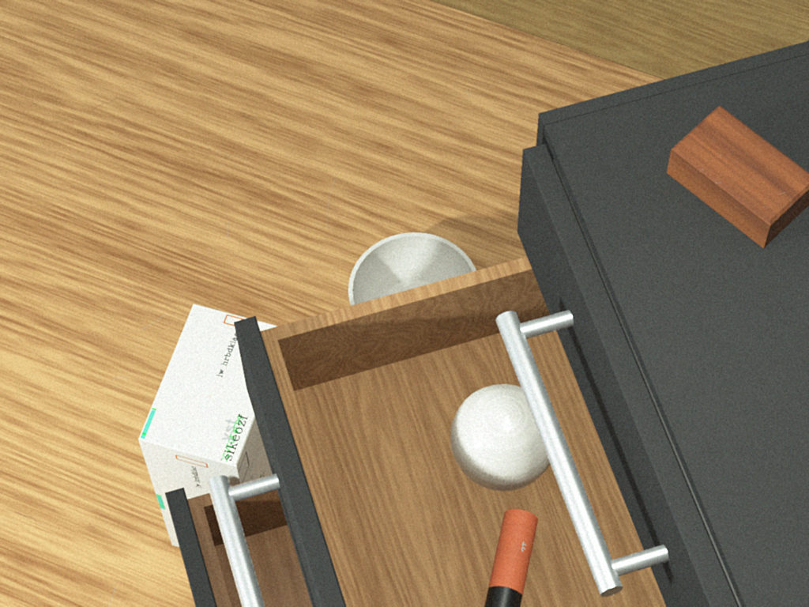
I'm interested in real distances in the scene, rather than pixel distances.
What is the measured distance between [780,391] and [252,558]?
17.84 inches

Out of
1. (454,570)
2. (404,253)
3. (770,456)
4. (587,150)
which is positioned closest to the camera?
(770,456)

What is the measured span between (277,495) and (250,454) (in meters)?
0.03

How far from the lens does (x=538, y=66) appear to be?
152.2 cm

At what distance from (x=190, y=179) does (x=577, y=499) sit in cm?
65.7

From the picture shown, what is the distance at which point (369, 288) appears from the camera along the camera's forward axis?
1.41m

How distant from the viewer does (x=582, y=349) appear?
3.083 feet

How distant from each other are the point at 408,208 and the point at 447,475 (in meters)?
0.45

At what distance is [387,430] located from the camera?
1.06 metres

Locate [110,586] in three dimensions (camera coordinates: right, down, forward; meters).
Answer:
(-0.200, 0.192, 1.316)

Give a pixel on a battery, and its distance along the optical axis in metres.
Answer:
(512, 559), 1.003 metres

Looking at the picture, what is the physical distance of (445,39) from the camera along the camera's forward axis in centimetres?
153.6

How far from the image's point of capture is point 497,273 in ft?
3.39

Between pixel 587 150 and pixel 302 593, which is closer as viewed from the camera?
pixel 587 150

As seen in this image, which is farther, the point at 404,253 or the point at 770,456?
the point at 404,253

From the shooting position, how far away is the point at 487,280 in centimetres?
103.2

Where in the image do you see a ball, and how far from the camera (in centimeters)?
[498,439], 99.7 centimeters

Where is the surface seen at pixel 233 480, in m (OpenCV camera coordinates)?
(-0.105, 0.109, 1.191)

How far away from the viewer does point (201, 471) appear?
1.19 m
